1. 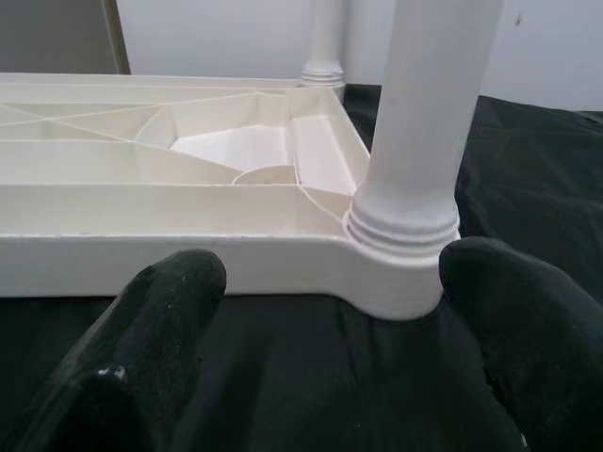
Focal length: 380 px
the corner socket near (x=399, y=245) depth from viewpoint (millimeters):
143
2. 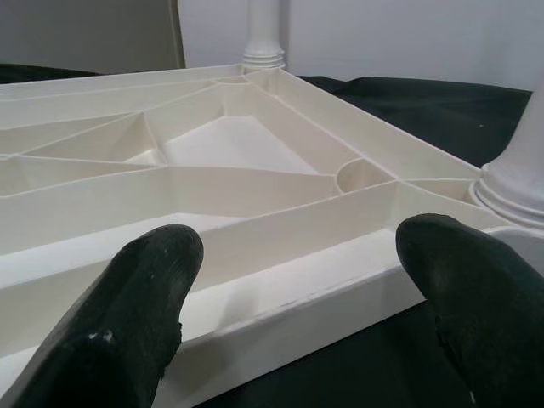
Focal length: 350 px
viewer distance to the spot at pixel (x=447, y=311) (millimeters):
79
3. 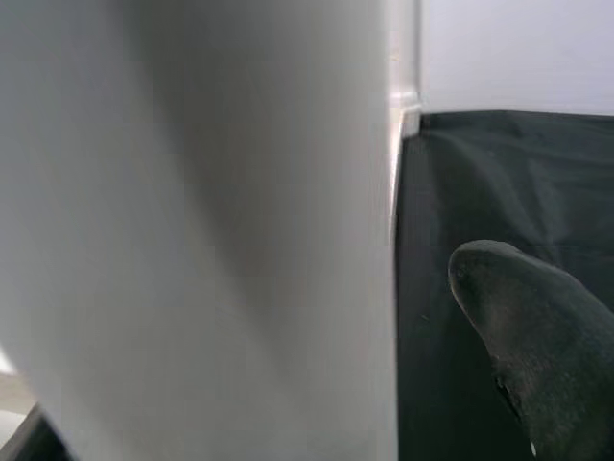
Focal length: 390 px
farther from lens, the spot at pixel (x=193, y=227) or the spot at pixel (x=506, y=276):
spot at pixel (x=193, y=227)
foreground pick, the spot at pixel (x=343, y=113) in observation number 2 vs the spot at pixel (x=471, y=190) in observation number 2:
spot at pixel (x=471, y=190) in observation number 2
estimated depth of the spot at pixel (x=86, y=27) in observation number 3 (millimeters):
133
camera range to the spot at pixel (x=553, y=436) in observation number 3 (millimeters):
63
